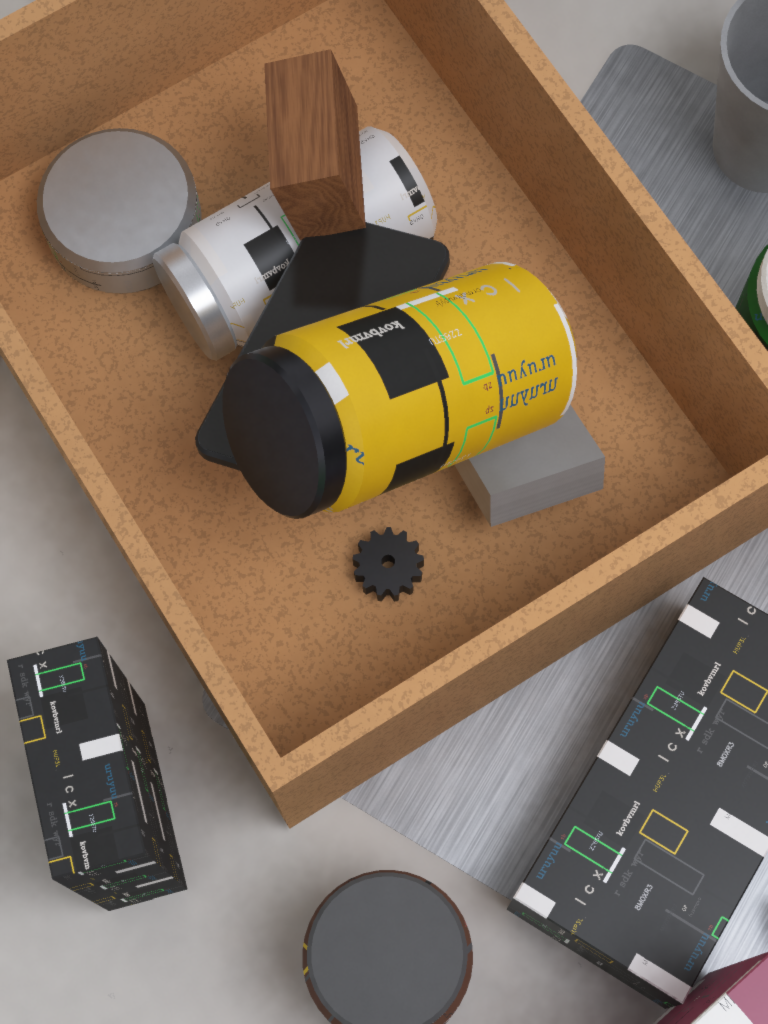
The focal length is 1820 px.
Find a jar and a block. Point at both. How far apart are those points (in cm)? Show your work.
Jar: at (398, 389), depth ≈ 76.8 cm
Block: at (314, 145), depth ≈ 86.8 cm
Offset in the image plane ≈ 12.9 cm
Depth offset = 86.8 - 76.8 = 10.0 cm
Total distance = √(offset in the image plane² + depth offset²) = √(12.9² + 10.0²) = 16.3 cm
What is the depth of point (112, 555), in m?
0.94
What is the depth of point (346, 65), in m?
1.02
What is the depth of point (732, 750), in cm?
84.7
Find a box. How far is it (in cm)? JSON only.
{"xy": [666, 810], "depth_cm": 83.9}
